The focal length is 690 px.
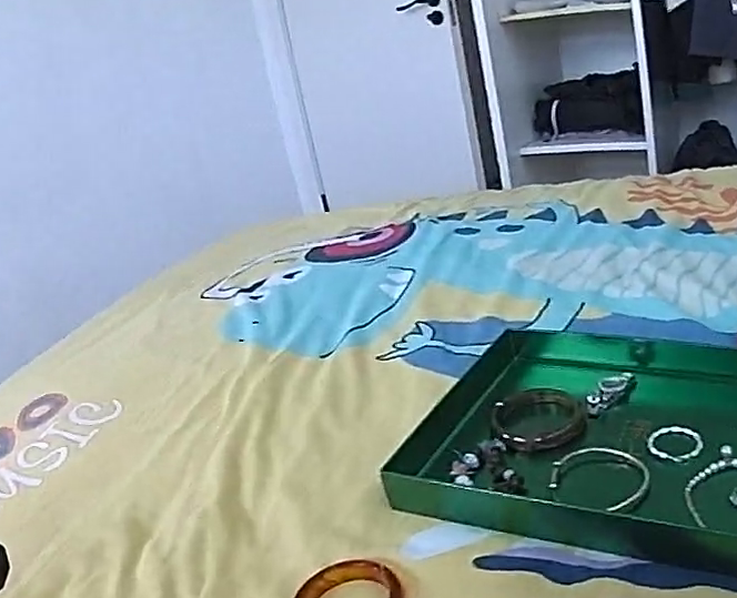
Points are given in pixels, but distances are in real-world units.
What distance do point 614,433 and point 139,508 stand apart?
414 millimetres

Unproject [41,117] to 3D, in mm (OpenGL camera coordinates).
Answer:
(-1029, 624, -1922)

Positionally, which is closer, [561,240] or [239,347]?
[239,347]

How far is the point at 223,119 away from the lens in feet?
8.324

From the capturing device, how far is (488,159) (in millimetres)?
2231

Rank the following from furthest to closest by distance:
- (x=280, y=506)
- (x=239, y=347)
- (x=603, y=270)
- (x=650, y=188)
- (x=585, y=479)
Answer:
(x=650, y=188)
(x=239, y=347)
(x=603, y=270)
(x=280, y=506)
(x=585, y=479)

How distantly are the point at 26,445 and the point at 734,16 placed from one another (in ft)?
5.222

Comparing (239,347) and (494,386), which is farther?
(239,347)

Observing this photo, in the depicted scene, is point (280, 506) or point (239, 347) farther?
point (239, 347)

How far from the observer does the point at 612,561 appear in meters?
0.362

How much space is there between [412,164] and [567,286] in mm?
1739

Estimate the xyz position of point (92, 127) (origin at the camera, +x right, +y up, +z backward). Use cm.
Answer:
(-91.1, 60.6, -207.6)

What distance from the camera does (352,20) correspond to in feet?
7.659

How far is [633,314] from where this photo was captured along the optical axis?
2.105ft

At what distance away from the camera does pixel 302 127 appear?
2.734m

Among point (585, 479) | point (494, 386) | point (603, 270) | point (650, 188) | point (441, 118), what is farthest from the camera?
point (441, 118)

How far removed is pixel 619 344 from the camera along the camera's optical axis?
55.3cm

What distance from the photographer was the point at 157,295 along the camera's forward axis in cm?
125.4

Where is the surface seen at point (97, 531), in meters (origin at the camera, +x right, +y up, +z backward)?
(-0.251, -0.189, -0.554)

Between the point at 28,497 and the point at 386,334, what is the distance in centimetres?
43.2

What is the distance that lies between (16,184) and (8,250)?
0.195 meters

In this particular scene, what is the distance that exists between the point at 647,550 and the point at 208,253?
1256mm

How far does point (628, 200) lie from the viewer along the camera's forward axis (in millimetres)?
1043
